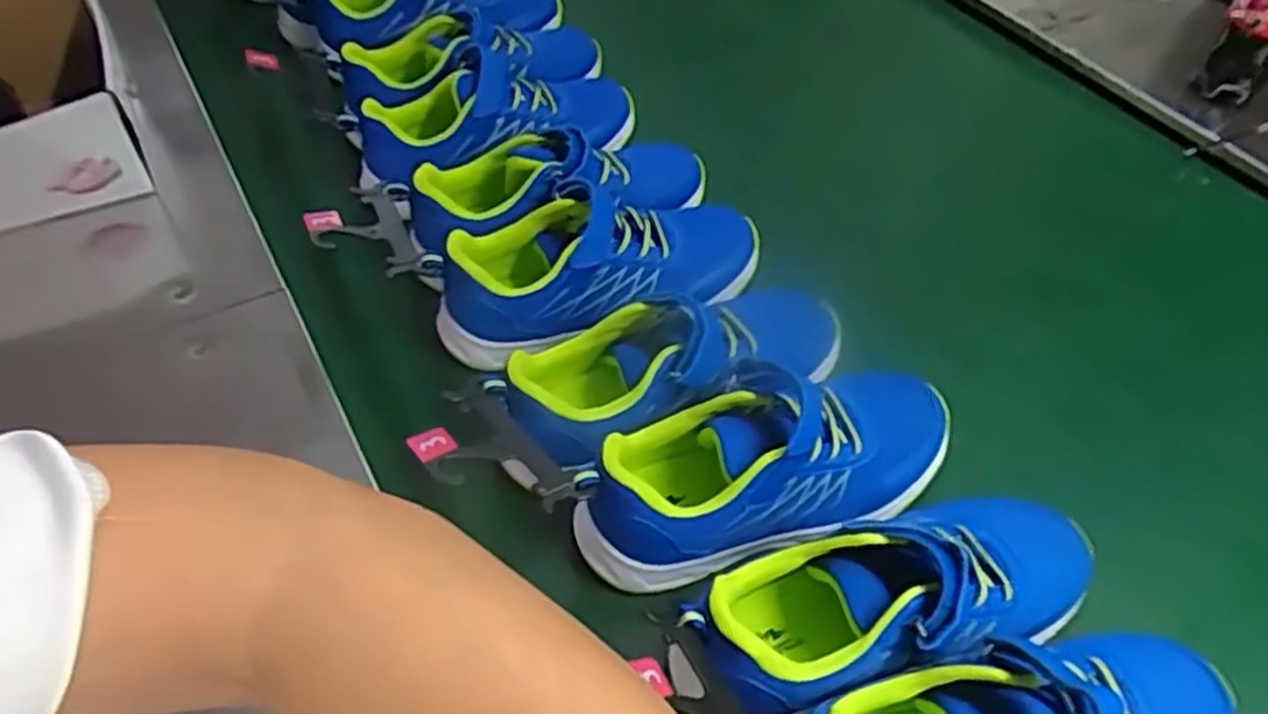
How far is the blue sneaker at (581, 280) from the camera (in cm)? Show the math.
Opposite edges: (435, 323), (754, 223)
True span across the view ≈ 23.8 cm
Span in pixels = √((754 - 435)² + (323 - 223)²) = 334 px
Focal length ≈ 830 px
Distance from the camera = focal length × true span / span in pixels = 830 × 23.8 / 334 = 59.1 cm
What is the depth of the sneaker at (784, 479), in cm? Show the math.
Opposite edges: (573, 525), (945, 401)
True span across the view ≈ 23.1 cm
Span in pixels = √((945 - 573)² + (525 - 401)²) = 392 px
Distance from the camera = focal length × true span / span in pixels = 830 × 23.1 / 392 = 48.9 cm
